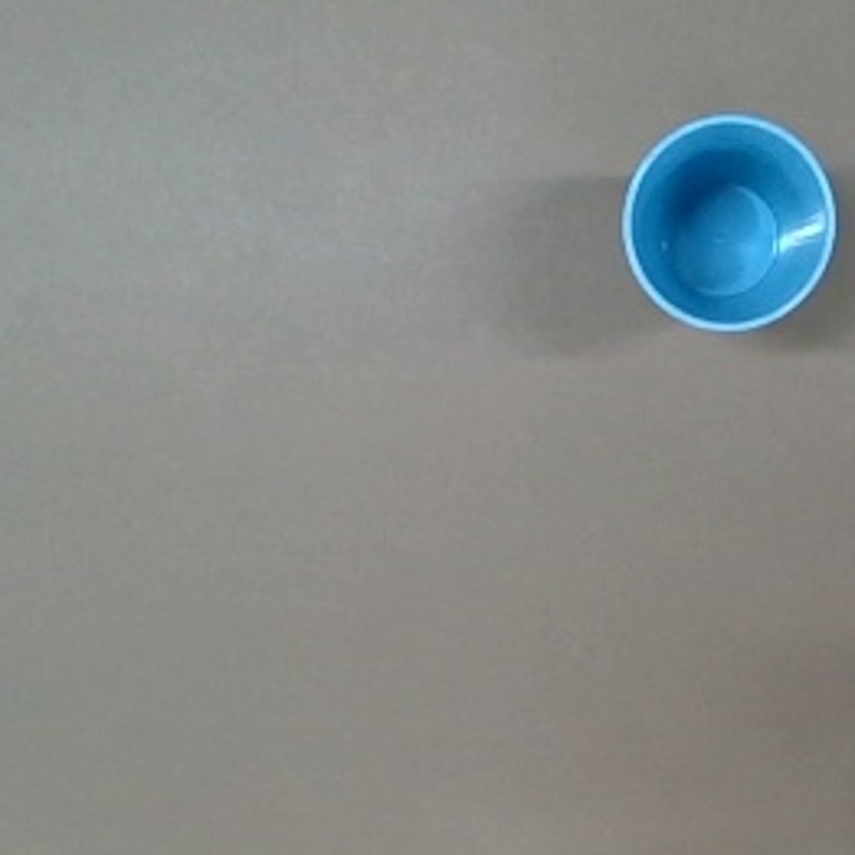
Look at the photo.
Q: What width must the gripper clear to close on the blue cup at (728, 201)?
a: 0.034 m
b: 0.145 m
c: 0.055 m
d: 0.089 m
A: d
